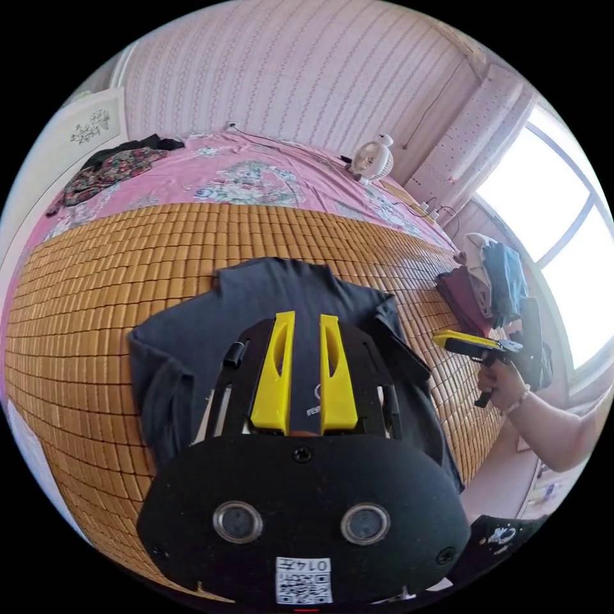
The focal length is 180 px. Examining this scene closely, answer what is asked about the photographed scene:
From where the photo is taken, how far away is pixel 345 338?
3.89 inches

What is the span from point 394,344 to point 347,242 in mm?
319

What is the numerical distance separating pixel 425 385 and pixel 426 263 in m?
0.519

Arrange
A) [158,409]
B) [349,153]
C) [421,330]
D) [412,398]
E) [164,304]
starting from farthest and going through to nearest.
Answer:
[349,153] → [421,330] → [412,398] → [164,304] → [158,409]

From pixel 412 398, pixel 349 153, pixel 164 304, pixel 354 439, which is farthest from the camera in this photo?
pixel 349 153

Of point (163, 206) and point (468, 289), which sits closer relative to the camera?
point (163, 206)

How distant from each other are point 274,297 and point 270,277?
4.3 centimetres

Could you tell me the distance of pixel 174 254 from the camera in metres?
0.288

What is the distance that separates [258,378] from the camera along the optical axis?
0.075m

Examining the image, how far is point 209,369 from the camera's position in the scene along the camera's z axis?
0.735 feet

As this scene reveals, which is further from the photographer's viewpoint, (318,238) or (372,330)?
(318,238)

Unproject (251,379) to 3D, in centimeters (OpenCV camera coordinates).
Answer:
(-2.5, 2.9, 7.4)

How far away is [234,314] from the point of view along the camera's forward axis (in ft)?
0.905

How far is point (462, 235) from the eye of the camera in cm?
133.1

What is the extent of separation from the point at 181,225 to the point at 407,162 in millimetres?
2237

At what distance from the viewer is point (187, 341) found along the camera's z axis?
0.746ft

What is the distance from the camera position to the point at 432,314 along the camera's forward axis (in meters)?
0.472

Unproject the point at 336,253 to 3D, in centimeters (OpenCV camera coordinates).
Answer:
(7.1, -15.0, 43.9)

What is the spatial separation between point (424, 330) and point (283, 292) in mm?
377

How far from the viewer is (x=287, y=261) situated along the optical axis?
365 millimetres

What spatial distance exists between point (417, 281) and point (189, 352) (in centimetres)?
63.5

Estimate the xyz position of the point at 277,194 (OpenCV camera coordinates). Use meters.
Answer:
(-0.104, -0.389, 0.516)

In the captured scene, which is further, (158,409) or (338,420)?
(158,409)
